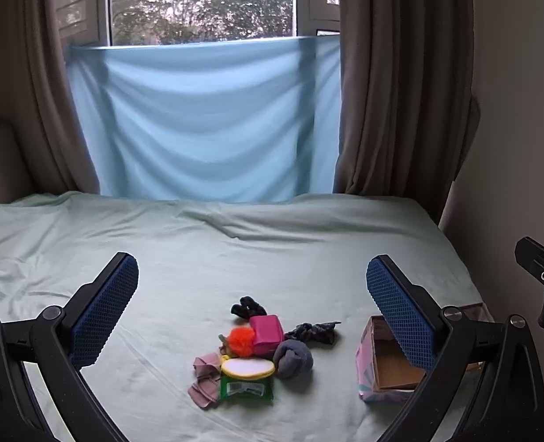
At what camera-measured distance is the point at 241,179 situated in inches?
46.67

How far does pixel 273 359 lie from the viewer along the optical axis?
55.3 cm

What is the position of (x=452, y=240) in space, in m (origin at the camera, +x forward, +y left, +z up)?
(1.044, -0.825, -0.111)

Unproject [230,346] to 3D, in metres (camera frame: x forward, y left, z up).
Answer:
(0.571, 0.089, -0.288)

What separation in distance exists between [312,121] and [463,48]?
758 millimetres

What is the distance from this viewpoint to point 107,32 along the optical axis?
0.786 meters

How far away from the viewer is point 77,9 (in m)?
0.693

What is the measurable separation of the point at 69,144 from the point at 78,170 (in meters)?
0.138

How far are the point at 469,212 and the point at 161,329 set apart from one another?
3.926 feet

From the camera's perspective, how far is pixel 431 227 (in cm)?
93.8

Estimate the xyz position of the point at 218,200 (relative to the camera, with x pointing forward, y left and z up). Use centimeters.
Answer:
(123.1, 24.4, 9.3)

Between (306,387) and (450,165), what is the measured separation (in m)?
1.026

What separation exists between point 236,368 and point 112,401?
309mm

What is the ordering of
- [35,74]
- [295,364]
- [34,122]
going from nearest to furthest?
[295,364] → [35,74] → [34,122]

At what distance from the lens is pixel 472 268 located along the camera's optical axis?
0.899 metres

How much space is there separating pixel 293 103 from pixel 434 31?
26.87 inches

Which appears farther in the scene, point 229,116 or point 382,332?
point 229,116

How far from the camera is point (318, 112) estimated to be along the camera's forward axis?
104.0 cm

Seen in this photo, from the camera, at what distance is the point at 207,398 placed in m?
0.487

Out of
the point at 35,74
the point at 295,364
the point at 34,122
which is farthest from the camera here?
the point at 34,122

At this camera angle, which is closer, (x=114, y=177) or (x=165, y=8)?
(x=165, y=8)

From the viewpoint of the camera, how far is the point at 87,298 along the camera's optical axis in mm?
81
